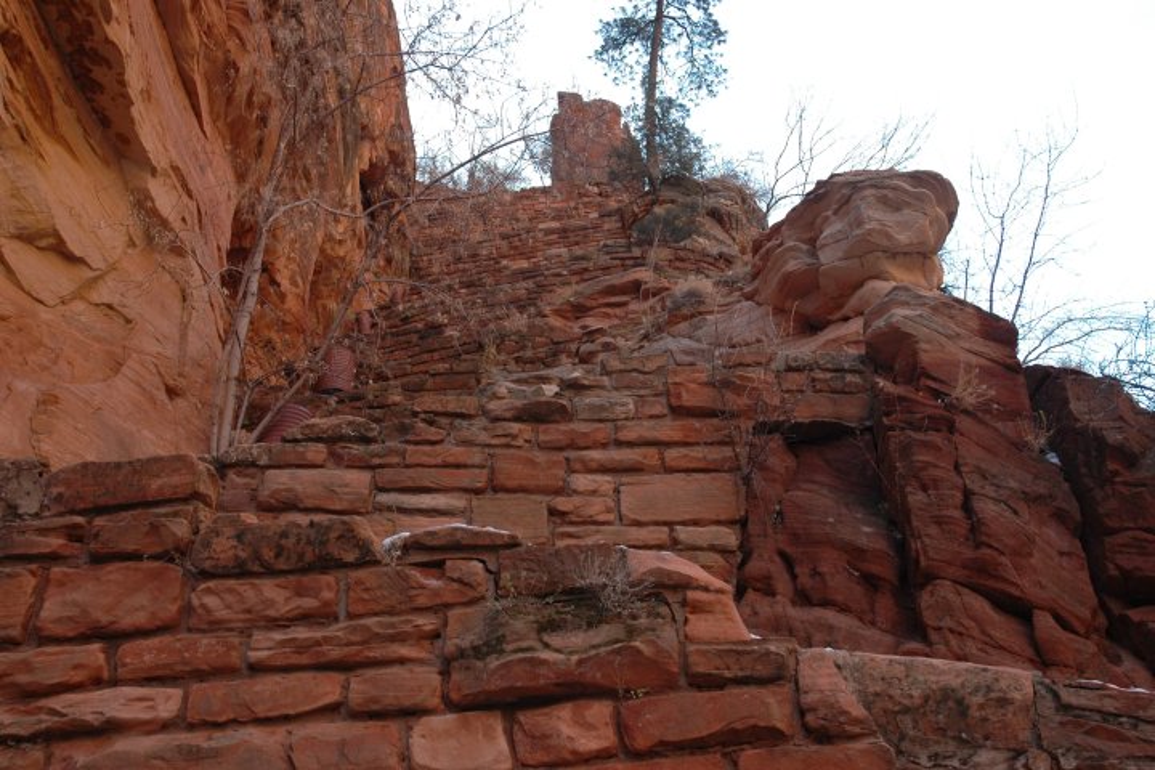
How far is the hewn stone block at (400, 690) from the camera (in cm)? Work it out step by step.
Edges: (346, 694), (441, 686)
True size ≈ 33.4 cm
Size in pixels = √((441 − 346)² + (694 − 686)²) = 95 px
Focal length ≈ 1280 px
Distance from the camera = focal length × true size ÷ size in pixels = 1280 × 33.4 ÷ 95 = 450.0 cm
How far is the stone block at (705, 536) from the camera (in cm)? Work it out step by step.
Edges: (672, 536), (739, 538)
True size ≈ 36.2 cm
Size in pixels = √((739 − 672)² + (538 − 536)²) = 67 px
Distance from the camera = focal length × true size ÷ size in pixels = 1280 × 36.2 ÷ 67 = 691.6 cm
